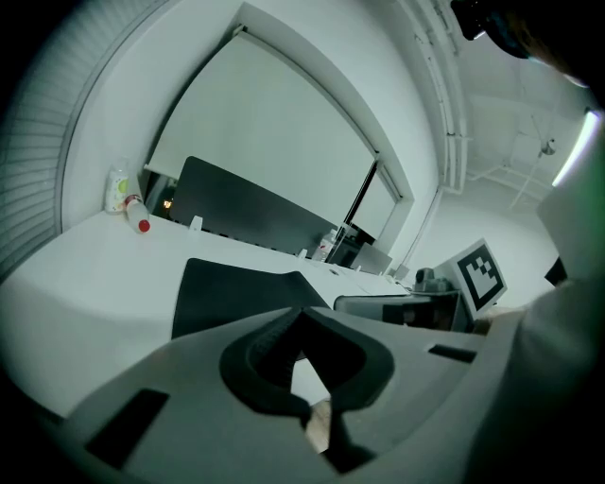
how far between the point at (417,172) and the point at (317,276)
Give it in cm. 168.7 cm
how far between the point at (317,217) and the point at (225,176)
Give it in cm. 46.6 cm
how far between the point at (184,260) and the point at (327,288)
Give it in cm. 52.2 cm
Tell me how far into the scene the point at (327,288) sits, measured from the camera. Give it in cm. 58.6 cm
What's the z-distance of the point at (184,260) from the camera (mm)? 310 mm
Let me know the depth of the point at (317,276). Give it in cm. 66.1 cm
